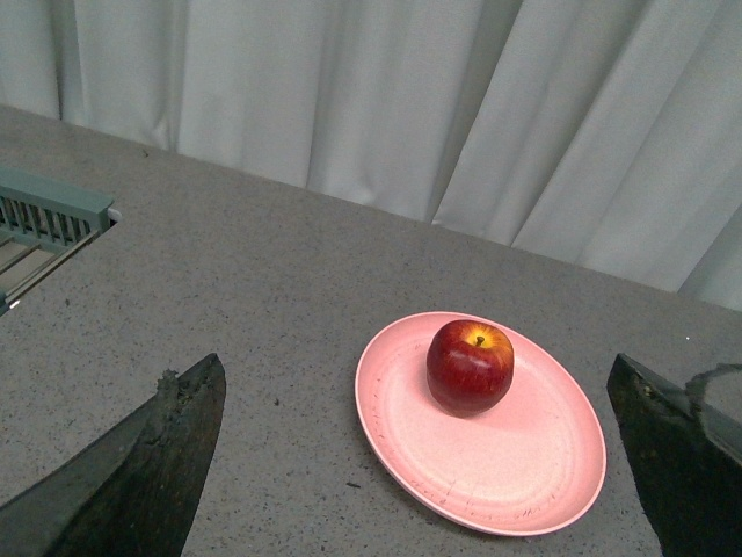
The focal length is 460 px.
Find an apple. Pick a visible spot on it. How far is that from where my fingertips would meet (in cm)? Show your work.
Where the fingertips would meet: pixel (417, 369), depth ≈ 10.2 cm
Apple: pixel (470, 364), depth ≈ 37.7 cm
Forward = object depth − fingertip depth = 37.7 − 10.2 = 27.5 cm
Right of the fingertips ≈ 7.1 cm
Down from the fingertips ≈ 4.6 cm
Straight-line distance = √(forward² + right² + down²) = √(27.5² + 7.1² + 4.6²) = 28.8 cm
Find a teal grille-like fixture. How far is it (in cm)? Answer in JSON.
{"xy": [46, 219], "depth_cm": 57.5}
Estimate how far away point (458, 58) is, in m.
0.564
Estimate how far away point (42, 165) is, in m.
0.612
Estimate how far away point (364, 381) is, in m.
0.407
